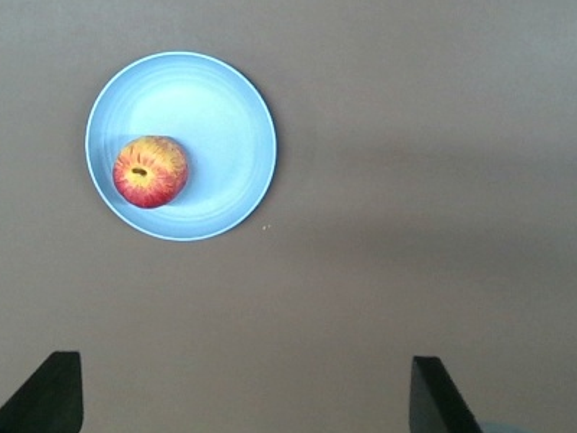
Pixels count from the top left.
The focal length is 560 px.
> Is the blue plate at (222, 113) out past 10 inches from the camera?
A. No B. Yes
B
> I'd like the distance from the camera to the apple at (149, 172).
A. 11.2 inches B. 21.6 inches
B
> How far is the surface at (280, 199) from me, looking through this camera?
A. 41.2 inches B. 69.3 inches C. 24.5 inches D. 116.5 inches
C
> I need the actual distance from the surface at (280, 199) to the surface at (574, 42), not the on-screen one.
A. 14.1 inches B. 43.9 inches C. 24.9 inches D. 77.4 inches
A
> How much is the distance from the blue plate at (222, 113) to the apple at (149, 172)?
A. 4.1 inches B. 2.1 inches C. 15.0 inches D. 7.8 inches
A
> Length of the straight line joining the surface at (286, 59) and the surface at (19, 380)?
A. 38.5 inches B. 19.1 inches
B
